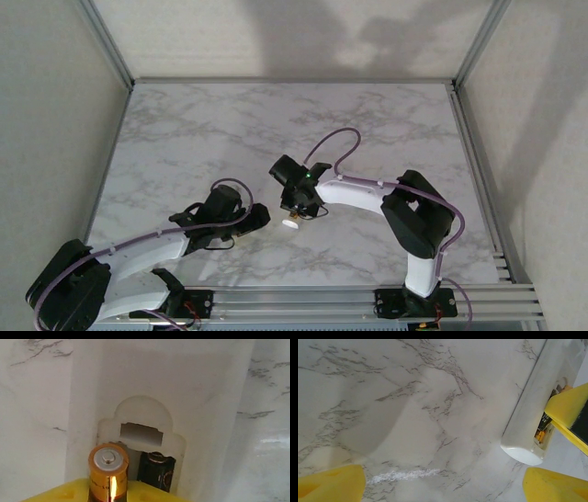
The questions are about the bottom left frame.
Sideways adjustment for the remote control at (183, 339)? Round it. right 2 centimetres
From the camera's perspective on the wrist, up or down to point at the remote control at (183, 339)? up
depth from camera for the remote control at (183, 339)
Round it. 7 centimetres
